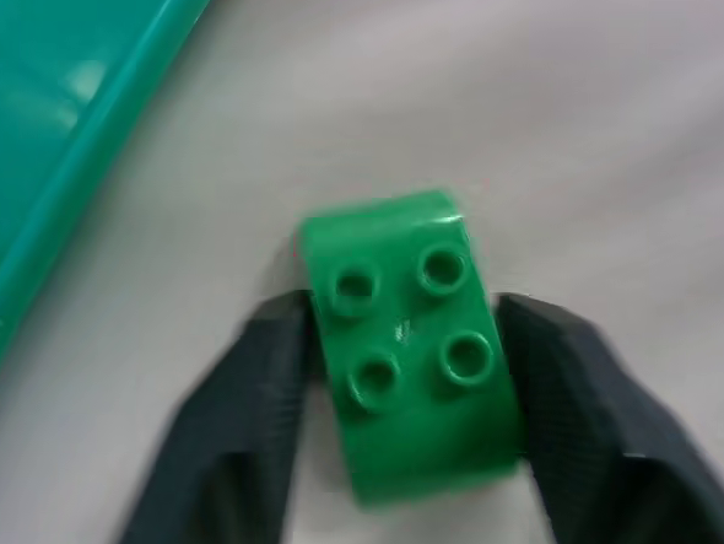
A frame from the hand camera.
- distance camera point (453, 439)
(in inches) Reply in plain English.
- From the look of it, point (453, 439) is 3.2 in from the camera.
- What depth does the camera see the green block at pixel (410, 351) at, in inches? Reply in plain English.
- Measured from the camera, the green block at pixel (410, 351) is 3.3 in away.
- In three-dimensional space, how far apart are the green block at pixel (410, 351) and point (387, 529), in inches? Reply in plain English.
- The green block at pixel (410, 351) and point (387, 529) sit about 1.3 in from each other.
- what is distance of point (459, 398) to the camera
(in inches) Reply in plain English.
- Point (459, 398) appears at a camera distance of 3.3 in.
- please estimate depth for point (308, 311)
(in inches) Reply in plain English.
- Point (308, 311) sits 3.7 in from the camera.
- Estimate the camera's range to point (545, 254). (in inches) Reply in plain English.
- Point (545, 254) sits 4.2 in from the camera.
